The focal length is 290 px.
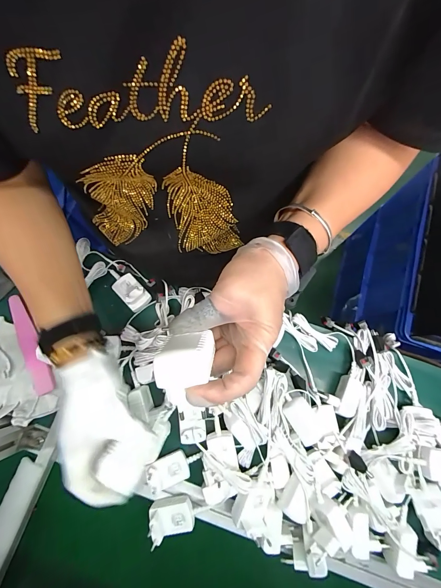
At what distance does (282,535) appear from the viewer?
398mm

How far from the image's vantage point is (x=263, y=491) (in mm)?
395

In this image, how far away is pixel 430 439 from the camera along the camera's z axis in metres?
0.418

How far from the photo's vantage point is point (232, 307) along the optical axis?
0.226 meters

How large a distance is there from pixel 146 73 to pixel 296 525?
1.798 feet

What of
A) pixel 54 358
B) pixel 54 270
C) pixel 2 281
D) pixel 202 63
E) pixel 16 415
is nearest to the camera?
pixel 202 63

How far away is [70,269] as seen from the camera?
32.5 centimetres

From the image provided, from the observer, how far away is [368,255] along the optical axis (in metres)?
1.051

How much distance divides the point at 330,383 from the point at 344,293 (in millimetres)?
658

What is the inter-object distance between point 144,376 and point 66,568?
339mm

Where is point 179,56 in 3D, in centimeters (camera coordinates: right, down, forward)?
(-2.2, -12.4, 15.1)

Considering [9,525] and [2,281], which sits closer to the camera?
[9,525]

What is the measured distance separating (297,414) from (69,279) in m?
0.349

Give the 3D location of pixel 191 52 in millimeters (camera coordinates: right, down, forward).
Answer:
(-15, -124, 149)

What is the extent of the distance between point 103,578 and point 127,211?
594mm

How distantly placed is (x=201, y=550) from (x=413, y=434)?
45.0 centimetres

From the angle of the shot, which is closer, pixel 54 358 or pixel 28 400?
pixel 54 358

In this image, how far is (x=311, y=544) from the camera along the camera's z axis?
37.7 cm

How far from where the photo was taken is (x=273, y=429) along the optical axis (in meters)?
0.412

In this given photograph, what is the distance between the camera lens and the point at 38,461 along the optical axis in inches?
16.81

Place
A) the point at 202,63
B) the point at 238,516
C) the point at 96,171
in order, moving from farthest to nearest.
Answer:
the point at 238,516 → the point at 96,171 → the point at 202,63

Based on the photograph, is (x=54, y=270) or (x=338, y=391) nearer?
(x=54, y=270)

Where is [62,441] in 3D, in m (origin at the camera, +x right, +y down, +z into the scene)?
(-0.145, 0.135, 0.267)
